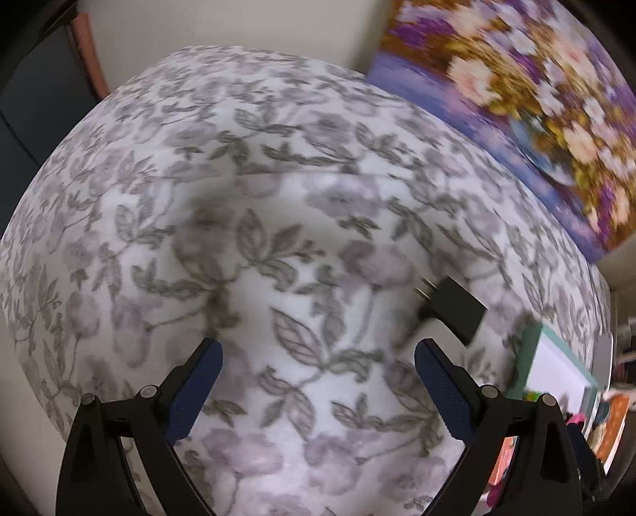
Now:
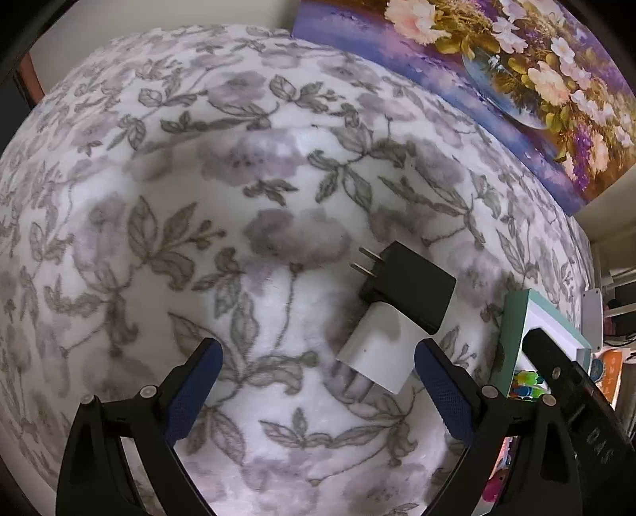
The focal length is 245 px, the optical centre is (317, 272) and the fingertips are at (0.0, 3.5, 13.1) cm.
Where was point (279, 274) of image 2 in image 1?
[363, 290]
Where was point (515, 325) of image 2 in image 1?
[528, 353]
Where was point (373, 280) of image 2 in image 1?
[429, 302]
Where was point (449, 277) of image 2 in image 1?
[482, 307]
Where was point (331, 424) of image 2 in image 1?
[384, 410]
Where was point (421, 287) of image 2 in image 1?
[462, 311]
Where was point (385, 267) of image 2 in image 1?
[438, 294]
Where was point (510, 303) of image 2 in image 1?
[527, 335]
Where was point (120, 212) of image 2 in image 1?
[228, 218]
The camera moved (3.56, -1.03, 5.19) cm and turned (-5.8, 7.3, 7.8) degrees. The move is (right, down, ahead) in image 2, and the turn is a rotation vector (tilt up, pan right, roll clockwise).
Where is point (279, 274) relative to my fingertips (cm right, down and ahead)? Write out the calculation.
Same point in image 1: (363, 290)
Lens distortion: small
Corrected for the turn = (363, 290) rotated by (5.8, -7.3, -7.8) degrees = (332, 261)
Parallax in x = 332 - 279 = 53 px
Pixels from centre = 332 - 317 = 15 px
Depth = (focal length * move right - pixels from centre * move ahead) / parallax = (245 * 3.56 - 15 * 5.19) / 53 = (872.2 - 77.85) / 53 = 794.35 / 53 = 15.0 cm
Right of the camera = (x - centre x) * depth / focal length = (279 - 317) * 15.0 / 245 = -2.3 cm
Down from the camera = (y - centre y) * depth / focal length = (274 - 272) * 15.0 / 245 = 0.1 cm
From the fingertips = (right, down, depth) - fingertips = (-2.3, 0.1, 15.0) - (0.0, 3.5, 13.1) = (-2.3, -3.4, 1.9) cm
Between the fingers? no
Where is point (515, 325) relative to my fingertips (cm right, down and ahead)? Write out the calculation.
Same point in image 1: (528, 353)
Lens distortion: too large to triangulate
Depth ~ 15.7 cm
Right of the camera ~ 17.2 cm
Down from the camera ~ 4.6 cm
From the fingertips = (right, down, depth) - fingertips = (17.2, 4.6, 15.7) - (0.0, 3.5, 13.1) = (17.2, 1.1, 2.6) cm
Between the fingers? no
